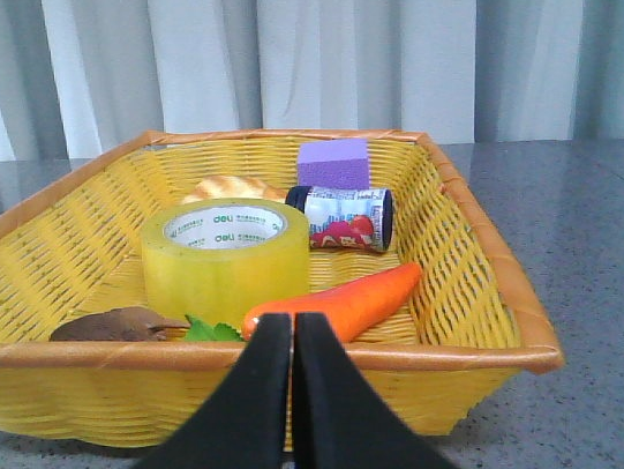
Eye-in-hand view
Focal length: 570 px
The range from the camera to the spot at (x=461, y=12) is 67.2 cm.
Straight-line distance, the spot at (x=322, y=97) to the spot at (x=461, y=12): 19.0 cm.
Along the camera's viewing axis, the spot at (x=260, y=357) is 9.3 cm out.
